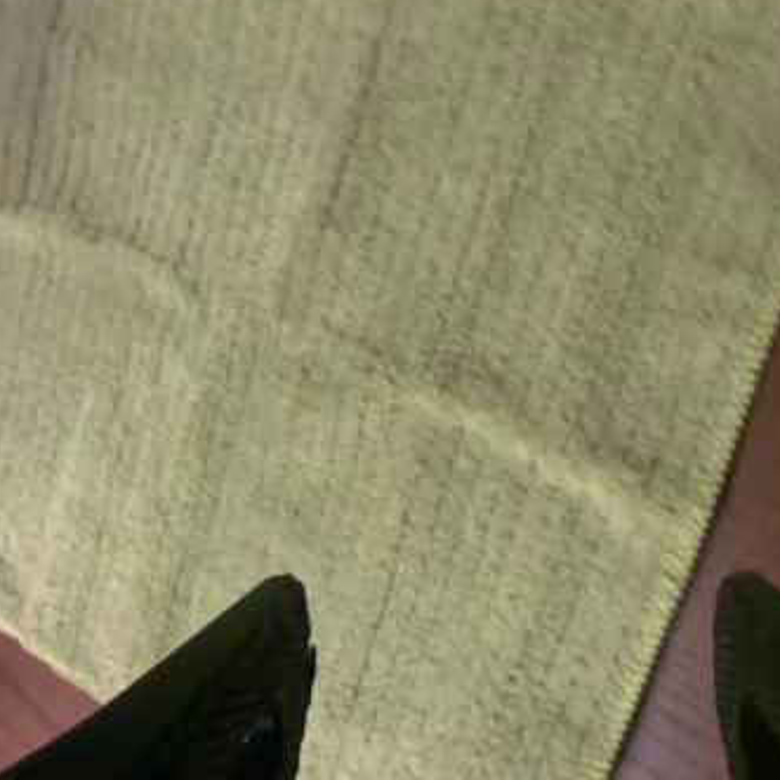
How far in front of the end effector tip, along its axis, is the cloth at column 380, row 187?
About 0.145 m.
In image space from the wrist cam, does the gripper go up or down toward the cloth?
Up.
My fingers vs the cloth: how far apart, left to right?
0.035 m to the left.
